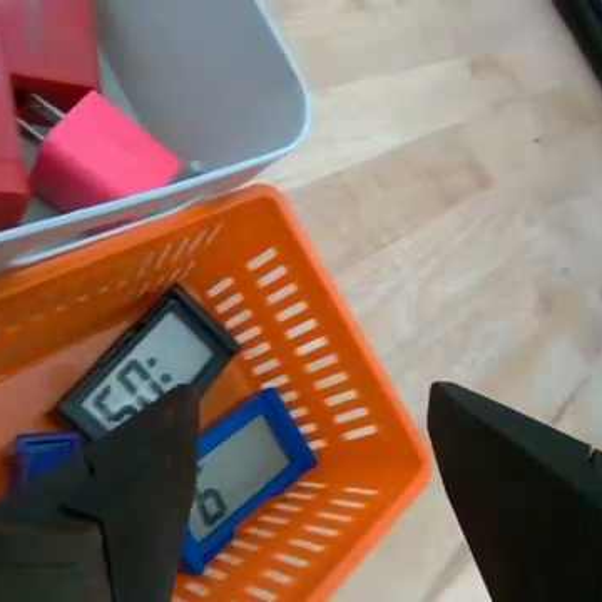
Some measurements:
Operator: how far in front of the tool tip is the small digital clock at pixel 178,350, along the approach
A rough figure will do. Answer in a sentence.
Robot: Only counting the approach direction, the small digital clock at pixel 178,350 is forward of the fingertip plane by 8 cm.
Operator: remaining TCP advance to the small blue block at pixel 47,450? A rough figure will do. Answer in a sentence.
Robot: The axial distance from the jaws to the small blue block at pixel 47,450 is 3 cm.
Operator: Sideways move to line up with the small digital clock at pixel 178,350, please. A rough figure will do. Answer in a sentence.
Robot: The left-right offset of the small digital clock at pixel 178,350 with respect to the end effector is 4 cm to the left.
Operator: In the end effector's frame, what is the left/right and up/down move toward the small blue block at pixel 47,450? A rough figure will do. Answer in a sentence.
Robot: For the TCP to aim directly at the small blue block at pixel 47,450, the required in-plane correction is 7 cm to the left and 4 cm down.
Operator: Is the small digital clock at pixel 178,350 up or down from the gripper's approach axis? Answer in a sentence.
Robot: In the end effector's frame, the vertical direction toward the small digital clock at pixel 178,350 is down.
